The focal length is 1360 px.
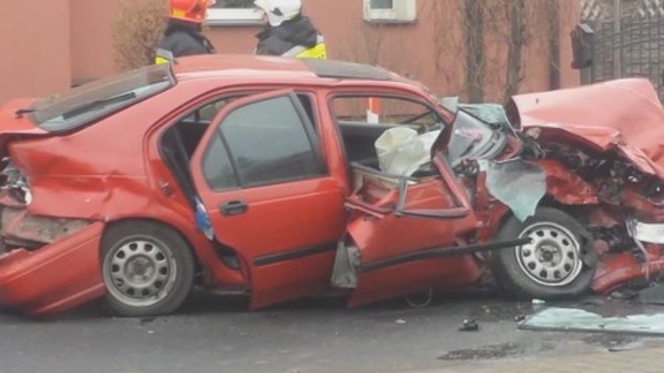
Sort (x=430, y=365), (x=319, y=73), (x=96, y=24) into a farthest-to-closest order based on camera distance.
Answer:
(x=96, y=24), (x=319, y=73), (x=430, y=365)

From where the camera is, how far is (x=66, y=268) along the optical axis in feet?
26.0

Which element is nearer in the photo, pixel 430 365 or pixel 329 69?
pixel 430 365

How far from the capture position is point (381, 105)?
952 centimetres

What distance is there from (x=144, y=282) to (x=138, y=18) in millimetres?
7417

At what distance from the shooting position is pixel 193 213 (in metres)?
8.16

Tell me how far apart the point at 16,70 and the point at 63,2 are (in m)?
0.95

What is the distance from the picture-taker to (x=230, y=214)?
8079mm

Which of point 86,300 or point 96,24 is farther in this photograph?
point 96,24

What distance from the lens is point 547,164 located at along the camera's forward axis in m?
8.66

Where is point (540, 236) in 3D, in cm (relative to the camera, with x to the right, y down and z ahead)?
(132, 32, 860)

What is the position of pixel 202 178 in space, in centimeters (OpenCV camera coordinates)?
(-77, -5, 814)

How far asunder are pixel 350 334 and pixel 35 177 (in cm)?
209

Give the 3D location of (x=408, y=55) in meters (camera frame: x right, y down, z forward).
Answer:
(1.02, -1.74, 18.06)

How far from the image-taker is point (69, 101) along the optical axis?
858 centimetres

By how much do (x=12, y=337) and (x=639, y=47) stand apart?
1510 centimetres

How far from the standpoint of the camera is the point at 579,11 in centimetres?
1953

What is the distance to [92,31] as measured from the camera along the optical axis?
1625cm

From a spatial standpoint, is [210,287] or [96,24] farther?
[96,24]

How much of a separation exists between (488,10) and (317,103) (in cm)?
937

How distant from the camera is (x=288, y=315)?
8.58 m

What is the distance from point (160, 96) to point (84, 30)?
8.26 metres

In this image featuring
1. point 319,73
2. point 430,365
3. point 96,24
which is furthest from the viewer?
point 96,24
